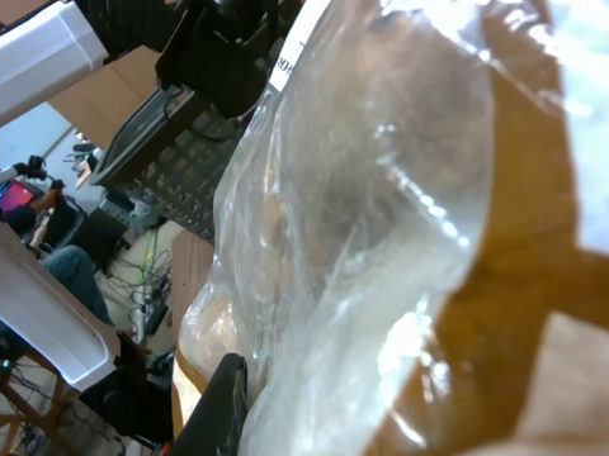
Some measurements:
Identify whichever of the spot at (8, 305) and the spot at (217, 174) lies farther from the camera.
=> The spot at (217, 174)
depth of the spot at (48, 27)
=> Approximately 30.9 cm
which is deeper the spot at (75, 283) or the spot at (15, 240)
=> The spot at (75, 283)
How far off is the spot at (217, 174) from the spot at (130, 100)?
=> Approximately 40.7 cm
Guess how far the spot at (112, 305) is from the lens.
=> Approximately 307.2 cm
